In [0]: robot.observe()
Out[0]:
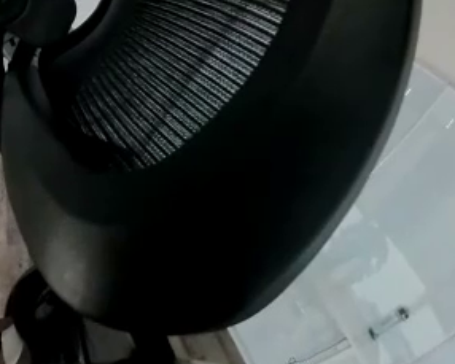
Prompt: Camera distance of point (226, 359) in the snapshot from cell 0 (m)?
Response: about 1.48 meters

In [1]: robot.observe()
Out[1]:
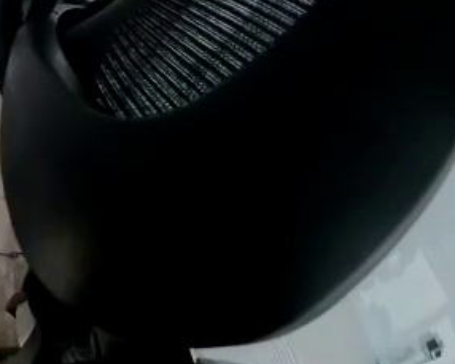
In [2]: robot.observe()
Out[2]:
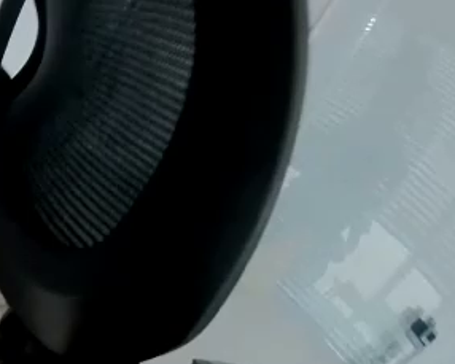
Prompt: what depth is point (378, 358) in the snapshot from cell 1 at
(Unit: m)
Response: about 0.72 meters

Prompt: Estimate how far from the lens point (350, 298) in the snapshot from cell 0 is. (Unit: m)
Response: about 1.41 meters

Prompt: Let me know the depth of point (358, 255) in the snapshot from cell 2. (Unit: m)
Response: about 0.63 meters

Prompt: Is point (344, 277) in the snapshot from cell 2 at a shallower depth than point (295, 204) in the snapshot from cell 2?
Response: yes

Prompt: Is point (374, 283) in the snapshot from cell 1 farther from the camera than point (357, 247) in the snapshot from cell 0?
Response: no

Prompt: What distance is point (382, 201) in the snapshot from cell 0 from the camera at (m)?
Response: about 1.49 meters

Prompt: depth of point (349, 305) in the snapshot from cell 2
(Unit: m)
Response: about 0.60 meters

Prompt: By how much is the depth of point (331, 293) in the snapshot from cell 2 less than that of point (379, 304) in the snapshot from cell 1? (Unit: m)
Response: 0.17 meters

